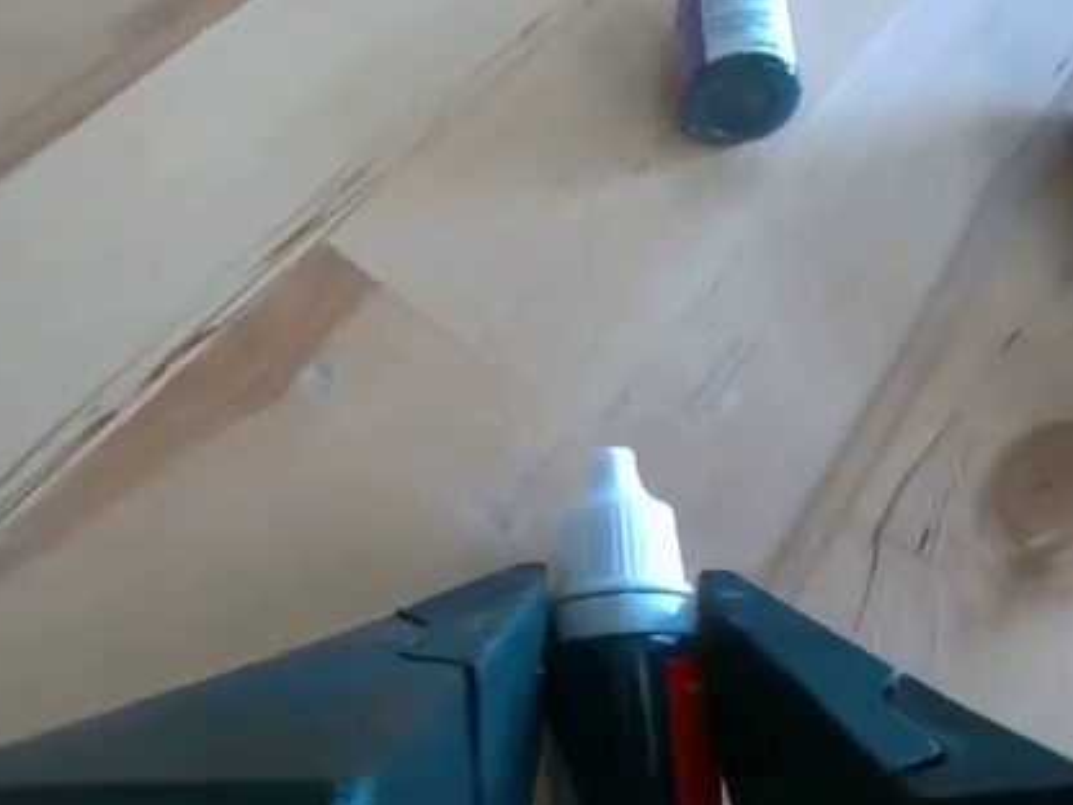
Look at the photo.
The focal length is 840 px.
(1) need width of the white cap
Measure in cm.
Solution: about 1.3 cm
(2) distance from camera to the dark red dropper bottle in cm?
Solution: about 8.9 cm
